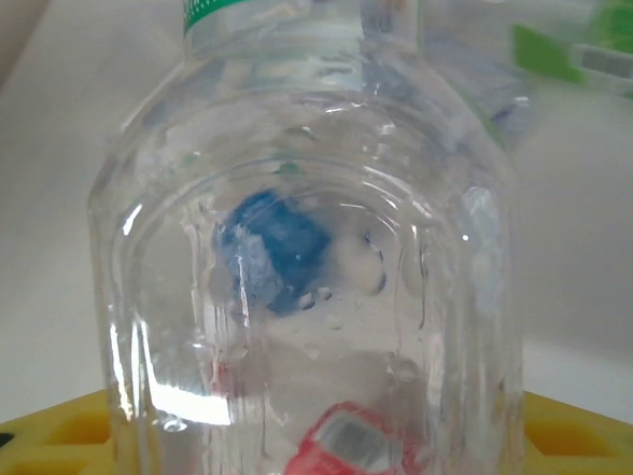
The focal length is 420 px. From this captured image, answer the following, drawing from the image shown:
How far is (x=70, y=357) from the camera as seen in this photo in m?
0.329

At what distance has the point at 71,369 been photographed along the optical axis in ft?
1.063

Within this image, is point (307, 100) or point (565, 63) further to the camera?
point (307, 100)

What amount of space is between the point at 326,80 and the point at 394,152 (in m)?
0.069

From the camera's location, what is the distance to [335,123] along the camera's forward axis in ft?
0.905

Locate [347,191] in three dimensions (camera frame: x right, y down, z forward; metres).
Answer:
(0.019, -0.028, 0.257)

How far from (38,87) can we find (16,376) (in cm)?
34.7

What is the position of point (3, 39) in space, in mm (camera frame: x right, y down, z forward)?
(-440, -279, 594)

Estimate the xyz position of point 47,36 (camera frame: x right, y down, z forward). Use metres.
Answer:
(-0.349, -0.261, 0.547)

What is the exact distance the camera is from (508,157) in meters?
0.238

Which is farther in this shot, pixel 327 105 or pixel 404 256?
pixel 327 105

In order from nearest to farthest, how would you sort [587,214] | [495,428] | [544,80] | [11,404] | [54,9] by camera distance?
[495,428] < [587,214] < [544,80] < [11,404] < [54,9]

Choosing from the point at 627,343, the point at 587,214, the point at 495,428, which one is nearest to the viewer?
the point at 495,428

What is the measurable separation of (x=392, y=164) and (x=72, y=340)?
0.925 feet

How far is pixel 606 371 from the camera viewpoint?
0.186 meters

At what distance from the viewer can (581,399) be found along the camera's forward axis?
0.610 feet

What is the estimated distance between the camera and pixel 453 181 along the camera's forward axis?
25.3cm

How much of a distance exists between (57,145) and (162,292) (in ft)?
0.943

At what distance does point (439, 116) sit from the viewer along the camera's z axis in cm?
27.2

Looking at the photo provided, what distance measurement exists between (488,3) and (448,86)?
6.0 centimetres

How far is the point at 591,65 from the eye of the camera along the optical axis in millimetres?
205

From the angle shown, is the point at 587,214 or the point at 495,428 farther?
the point at 587,214

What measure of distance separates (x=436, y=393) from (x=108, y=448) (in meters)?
0.187
